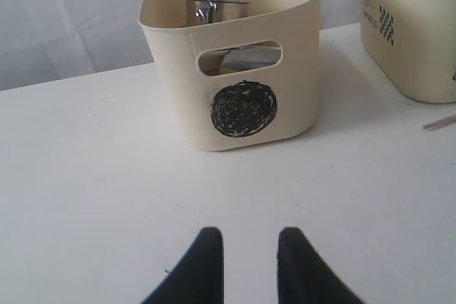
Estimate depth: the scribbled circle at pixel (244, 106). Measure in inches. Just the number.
17.1
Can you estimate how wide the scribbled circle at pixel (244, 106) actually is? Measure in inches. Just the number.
2.7
